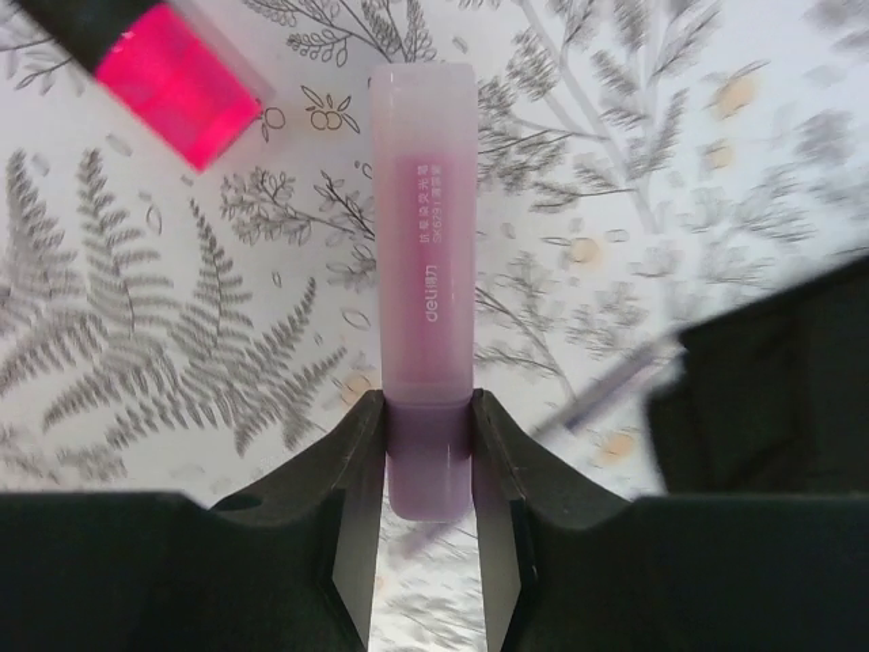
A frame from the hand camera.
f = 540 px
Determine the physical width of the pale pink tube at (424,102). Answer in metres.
roughly 0.022 m
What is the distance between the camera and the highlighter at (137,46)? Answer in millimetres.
roughly 126 mm
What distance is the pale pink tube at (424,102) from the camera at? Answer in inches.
roughly 4.3 in
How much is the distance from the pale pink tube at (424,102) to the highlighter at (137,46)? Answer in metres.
roughly 0.074 m
